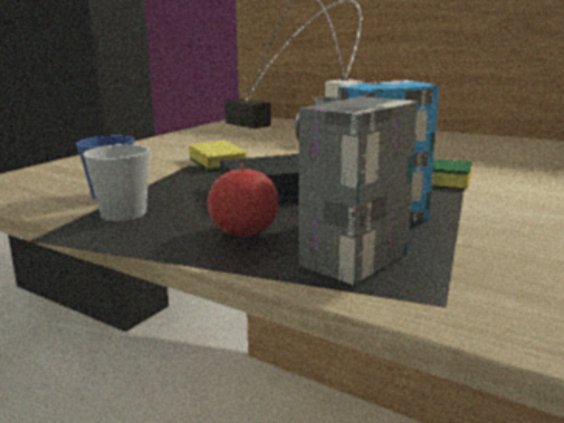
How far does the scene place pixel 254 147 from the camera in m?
1.124

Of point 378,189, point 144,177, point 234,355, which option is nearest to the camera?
point 378,189

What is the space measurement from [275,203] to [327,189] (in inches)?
4.87

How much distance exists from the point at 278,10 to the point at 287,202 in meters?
0.803

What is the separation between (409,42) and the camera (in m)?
1.241

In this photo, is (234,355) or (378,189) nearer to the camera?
(378,189)

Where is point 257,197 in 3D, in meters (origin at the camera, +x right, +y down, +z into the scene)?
(-0.027, -0.016, 0.608)

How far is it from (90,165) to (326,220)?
0.330m

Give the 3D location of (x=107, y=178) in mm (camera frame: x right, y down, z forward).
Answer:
(-221, -42, 675)

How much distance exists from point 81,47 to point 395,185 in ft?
4.632

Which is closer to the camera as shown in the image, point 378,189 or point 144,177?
point 378,189

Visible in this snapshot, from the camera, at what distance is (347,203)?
1.650 ft

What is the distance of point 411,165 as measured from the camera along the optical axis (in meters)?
0.560

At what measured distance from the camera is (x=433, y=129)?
0.658 metres

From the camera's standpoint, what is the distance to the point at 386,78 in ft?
4.241

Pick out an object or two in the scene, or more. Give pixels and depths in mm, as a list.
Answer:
- sponge (213, 154): 936 mm
- box (355, 185): 492 mm
- cup (120, 180): 678 mm

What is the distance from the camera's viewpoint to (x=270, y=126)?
1.365m

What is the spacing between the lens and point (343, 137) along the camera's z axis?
0.488 m
